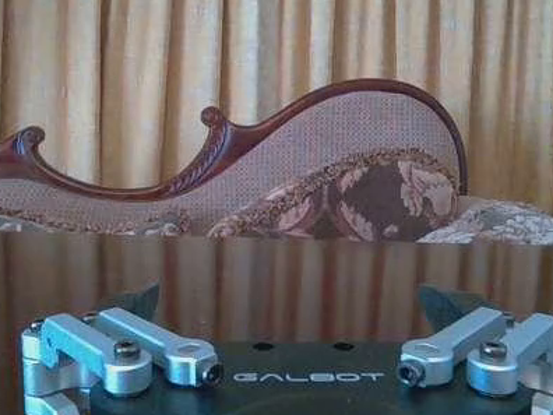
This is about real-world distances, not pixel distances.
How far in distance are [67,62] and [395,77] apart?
1339 mm

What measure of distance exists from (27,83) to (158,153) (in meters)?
0.599

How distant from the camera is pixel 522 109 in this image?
2320 millimetres

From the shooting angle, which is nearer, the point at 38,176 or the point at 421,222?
the point at 421,222

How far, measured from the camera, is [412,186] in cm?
145.5

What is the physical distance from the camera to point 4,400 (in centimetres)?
22.5

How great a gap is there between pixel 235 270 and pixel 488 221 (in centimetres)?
110.5

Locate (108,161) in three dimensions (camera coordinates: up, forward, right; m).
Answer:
(0.191, 2.209, -0.688)

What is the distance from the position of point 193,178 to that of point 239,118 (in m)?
0.551

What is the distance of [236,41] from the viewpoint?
7.027ft

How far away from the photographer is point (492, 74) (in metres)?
2.275

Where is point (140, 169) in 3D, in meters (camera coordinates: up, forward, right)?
(0.157, 2.218, -0.557)

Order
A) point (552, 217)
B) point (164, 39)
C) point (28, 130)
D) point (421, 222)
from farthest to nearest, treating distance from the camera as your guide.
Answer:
point (164, 39)
point (28, 130)
point (421, 222)
point (552, 217)

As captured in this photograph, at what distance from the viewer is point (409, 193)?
1451 mm

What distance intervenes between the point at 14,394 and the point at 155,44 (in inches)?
82.08

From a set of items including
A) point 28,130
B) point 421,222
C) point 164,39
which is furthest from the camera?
point 164,39

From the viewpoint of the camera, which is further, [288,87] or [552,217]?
[288,87]

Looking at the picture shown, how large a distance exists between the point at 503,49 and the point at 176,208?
1557 millimetres

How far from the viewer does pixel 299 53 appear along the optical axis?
7.249ft

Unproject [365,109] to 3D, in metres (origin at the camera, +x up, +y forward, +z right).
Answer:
(0.303, 1.673, 0.272)

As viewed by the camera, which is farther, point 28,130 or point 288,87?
point 288,87

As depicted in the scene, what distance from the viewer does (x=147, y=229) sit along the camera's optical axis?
59.24 inches

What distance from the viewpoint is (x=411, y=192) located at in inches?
57.16
